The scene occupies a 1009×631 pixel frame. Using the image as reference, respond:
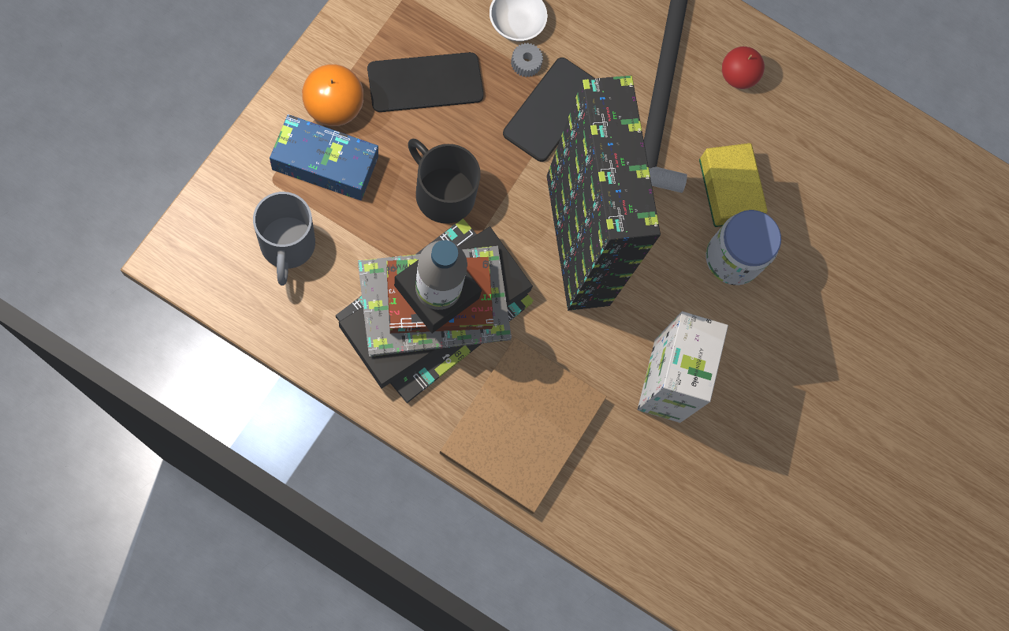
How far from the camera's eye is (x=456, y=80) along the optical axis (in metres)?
1.695

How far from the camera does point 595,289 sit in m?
1.547

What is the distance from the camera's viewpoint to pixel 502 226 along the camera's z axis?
1656 millimetres

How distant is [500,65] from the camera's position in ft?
5.635

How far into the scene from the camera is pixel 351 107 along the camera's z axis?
161.5cm

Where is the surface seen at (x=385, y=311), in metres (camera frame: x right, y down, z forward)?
(-0.154, -0.005, 1.555)

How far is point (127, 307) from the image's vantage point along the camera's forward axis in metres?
2.504

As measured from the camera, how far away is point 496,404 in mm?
1571

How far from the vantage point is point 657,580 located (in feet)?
5.101

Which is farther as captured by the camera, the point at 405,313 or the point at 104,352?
the point at 104,352

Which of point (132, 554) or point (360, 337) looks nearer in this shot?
point (360, 337)

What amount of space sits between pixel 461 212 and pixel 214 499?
1085 mm

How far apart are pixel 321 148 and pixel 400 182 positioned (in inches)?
4.69

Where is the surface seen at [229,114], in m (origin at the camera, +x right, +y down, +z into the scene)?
(-0.599, -0.438, 2.635)

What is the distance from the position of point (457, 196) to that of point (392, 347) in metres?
0.245

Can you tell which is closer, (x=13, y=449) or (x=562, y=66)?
(x=562, y=66)

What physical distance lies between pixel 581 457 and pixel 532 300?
0.219 metres
